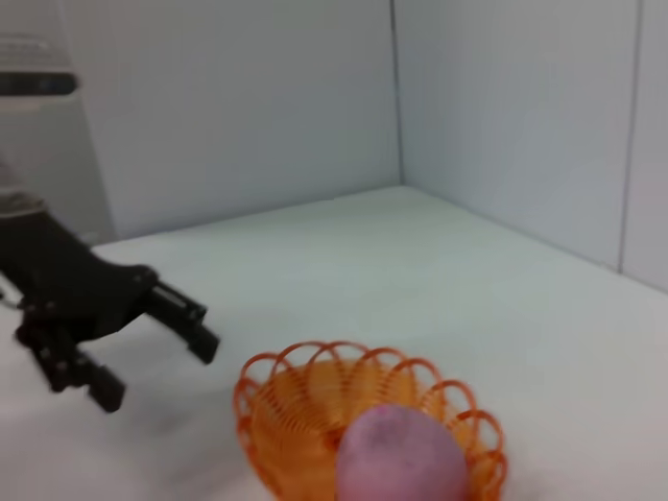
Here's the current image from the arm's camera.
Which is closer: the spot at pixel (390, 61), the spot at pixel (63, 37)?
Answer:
The spot at pixel (63, 37) is nearer.
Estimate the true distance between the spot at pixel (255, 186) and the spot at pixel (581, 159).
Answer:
approx 0.419 m
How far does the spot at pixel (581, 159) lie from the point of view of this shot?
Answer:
Roughly 0.584 m.
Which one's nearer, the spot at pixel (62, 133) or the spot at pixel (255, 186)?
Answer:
The spot at pixel (255, 186) is the nearer one.
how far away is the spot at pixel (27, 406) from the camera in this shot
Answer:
It's about 0.451 m away.
